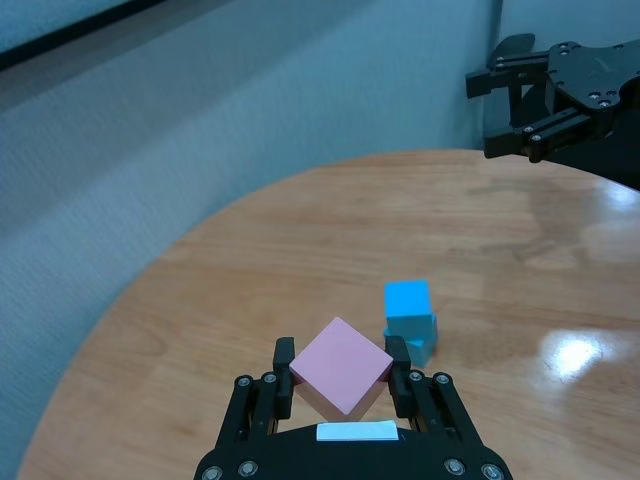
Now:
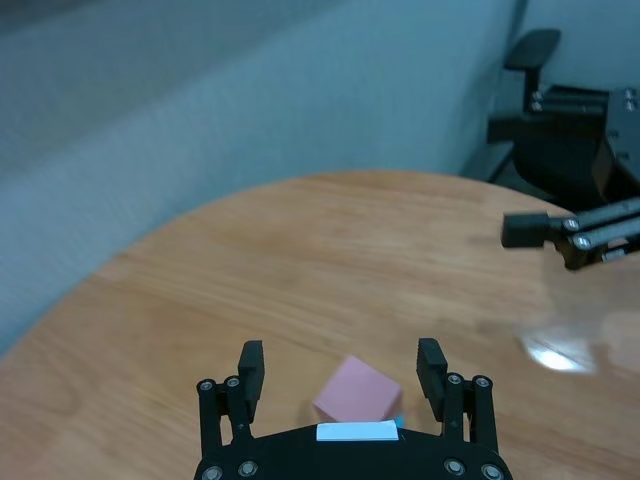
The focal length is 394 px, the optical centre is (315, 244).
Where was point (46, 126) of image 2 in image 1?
[123, 134]
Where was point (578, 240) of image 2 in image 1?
[534, 137]
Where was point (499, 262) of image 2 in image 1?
[493, 204]
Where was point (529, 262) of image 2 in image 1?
[518, 201]
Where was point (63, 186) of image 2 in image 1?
[134, 183]
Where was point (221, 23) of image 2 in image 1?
[246, 48]
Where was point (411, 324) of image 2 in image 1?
[427, 255]
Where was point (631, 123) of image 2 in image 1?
[564, 64]
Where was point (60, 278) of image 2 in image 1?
[133, 262]
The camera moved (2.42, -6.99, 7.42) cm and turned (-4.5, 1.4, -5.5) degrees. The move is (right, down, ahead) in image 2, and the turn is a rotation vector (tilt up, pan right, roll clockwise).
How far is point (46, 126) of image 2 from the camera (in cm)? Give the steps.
Same point in image 1: (123, 134)
Lens distortion: small
Without the rotation = (123, 134) rotated by (4.5, -1.4, 5.5) degrees = (119, 79)
Shift in x = 119 - 46 = 73 px
Pixels from centre = 119 - 315 = -196 px
Depth = (focal length * move right - pixels from centre * move ahead) / shift = (394 * 2.42 - (-196) * 7.42) / 73 = (953.48 - (-1454.32)) / 73 = 2407.8 / 73 = 33.0 cm
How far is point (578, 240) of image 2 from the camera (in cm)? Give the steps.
Same point in image 1: (534, 137)
Lens distortion: small
Without the rotation = (534, 137) rotated by (4.5, -1.4, 5.5) degrees = (537, 126)
Shift in y = 126 - 240 = -114 px
Pixels from centre = 126 - 244 = -118 px
Depth = (focal length * move down - pixels from centre * move ahead) / shift = (394 * (-6.99) - (-118) * 7.42) / (-114) = (-2754.06 - (-875.56)) / (-114) = -1878.5 / (-114) = 16.5 cm
